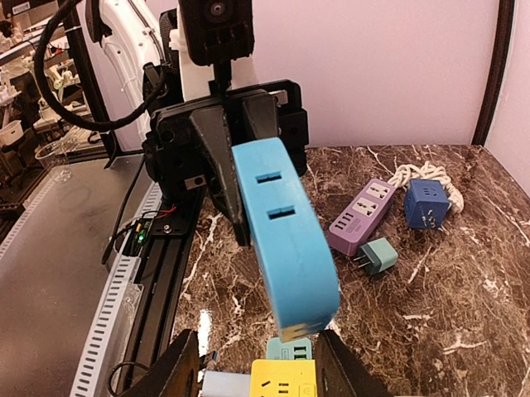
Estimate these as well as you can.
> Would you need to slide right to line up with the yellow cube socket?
Yes
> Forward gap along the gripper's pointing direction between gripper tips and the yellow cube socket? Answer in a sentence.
The remaining forward travel before the fingers are even with the yellow cube socket is 0.056 meters.
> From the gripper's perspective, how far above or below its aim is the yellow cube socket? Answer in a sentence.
The gripper's vertical error to the yellow cube socket, expressed in its own frame, is 0.131 meters down.
